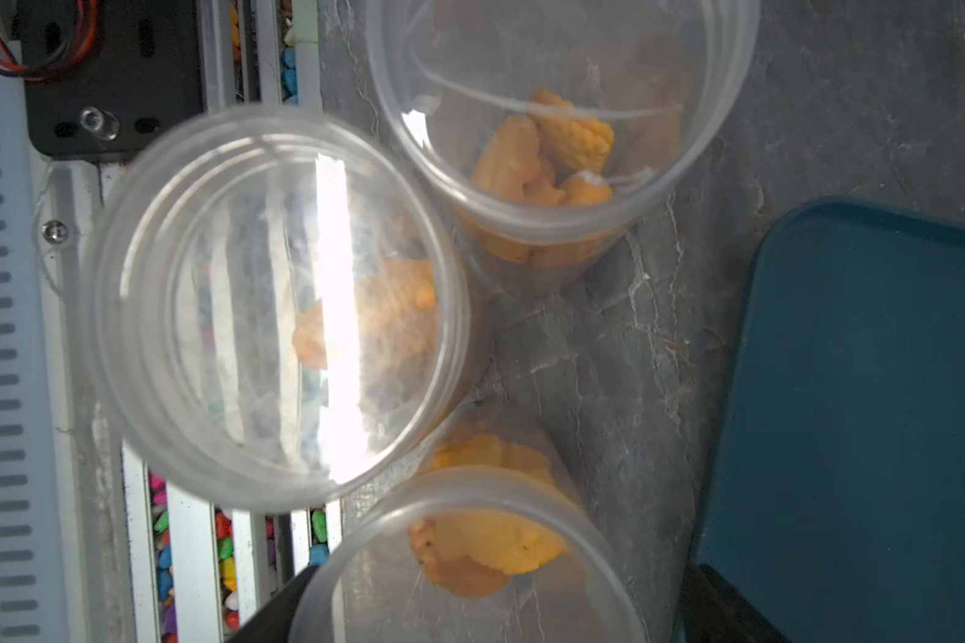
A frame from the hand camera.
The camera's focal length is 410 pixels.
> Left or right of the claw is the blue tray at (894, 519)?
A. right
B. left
A.
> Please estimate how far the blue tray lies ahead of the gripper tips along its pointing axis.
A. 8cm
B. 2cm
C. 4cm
A.
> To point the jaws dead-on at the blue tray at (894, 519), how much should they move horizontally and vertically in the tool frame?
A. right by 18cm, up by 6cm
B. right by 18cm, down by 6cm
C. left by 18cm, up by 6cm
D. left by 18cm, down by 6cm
B.
